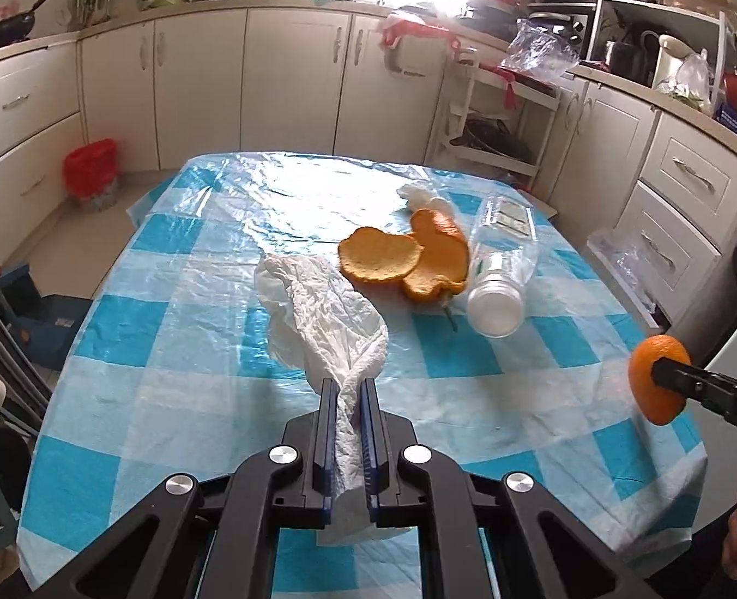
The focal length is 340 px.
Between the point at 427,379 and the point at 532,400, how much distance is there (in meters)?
0.073

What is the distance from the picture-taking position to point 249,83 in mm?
963

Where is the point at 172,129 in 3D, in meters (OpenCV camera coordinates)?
(-0.740, -0.662, 1.013)

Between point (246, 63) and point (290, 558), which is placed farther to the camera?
point (246, 63)

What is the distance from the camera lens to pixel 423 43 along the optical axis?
0.831 m

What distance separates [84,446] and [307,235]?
0.232 meters

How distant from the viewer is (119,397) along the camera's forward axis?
0.136 m

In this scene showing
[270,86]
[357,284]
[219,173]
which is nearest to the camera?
[357,284]

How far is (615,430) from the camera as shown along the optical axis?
0.176 metres

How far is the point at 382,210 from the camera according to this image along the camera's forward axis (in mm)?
339

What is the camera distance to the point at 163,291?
0.653 feet

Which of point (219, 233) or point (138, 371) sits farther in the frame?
point (219, 233)

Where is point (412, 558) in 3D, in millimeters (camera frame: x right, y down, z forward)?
(22, 110, 111)

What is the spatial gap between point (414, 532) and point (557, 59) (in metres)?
1.232

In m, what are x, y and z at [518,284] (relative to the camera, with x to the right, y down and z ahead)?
(0.101, -0.010, 0.211)

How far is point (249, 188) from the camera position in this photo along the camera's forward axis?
0.327m

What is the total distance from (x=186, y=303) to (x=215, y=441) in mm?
100

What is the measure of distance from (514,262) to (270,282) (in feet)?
0.552

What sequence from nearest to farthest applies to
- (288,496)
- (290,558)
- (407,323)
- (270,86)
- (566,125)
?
(288,496) → (290,558) → (407,323) → (566,125) → (270,86)

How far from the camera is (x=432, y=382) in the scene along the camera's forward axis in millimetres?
190

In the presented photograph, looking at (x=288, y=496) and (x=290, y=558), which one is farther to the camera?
(x=290, y=558)

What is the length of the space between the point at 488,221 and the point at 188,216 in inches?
10.19

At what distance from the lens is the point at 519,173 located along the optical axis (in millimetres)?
1079
